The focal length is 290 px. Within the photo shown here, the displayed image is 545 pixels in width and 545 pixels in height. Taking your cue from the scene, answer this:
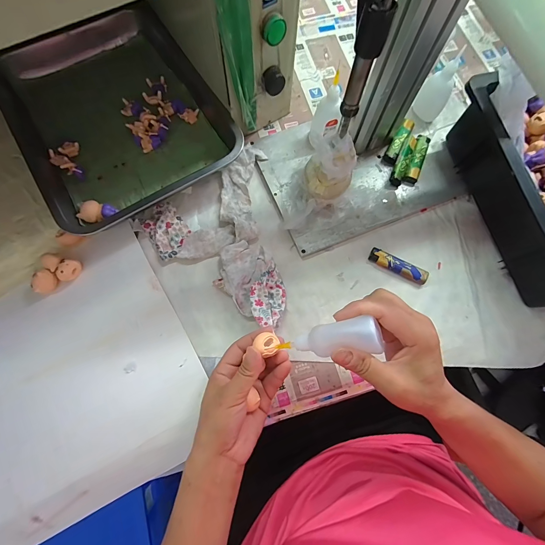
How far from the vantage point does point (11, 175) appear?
41.6cm

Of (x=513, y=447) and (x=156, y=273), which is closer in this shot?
(x=513, y=447)

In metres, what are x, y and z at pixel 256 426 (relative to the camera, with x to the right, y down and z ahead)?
(-0.017, 0.166, 0.312)

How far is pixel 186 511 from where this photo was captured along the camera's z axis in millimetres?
272

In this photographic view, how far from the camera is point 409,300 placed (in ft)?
1.28

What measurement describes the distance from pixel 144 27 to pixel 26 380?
1.842 feet

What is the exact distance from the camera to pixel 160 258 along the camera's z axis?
39.3 cm

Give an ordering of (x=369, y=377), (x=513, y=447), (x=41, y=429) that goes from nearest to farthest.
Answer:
(x=369, y=377) < (x=513, y=447) < (x=41, y=429)

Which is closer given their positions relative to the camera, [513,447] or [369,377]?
[369,377]

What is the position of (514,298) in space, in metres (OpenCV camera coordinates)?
(0.326, 0.036, 0.390)

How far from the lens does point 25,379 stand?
347 millimetres

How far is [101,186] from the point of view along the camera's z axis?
409 millimetres

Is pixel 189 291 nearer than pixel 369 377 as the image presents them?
No

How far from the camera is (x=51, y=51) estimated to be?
0.46 m

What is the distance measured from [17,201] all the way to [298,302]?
1.358ft

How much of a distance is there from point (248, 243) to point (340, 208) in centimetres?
14.0

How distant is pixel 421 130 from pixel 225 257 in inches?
14.46

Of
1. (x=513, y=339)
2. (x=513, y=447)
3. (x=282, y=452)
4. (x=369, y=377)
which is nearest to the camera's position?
(x=369, y=377)

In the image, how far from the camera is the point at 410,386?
23.9 centimetres

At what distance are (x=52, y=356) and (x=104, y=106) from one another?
0.38 meters

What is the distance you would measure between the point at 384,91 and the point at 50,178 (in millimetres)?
440

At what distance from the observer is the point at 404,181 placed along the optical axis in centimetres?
43.2

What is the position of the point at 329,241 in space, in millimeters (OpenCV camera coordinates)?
(79, -44, 402)
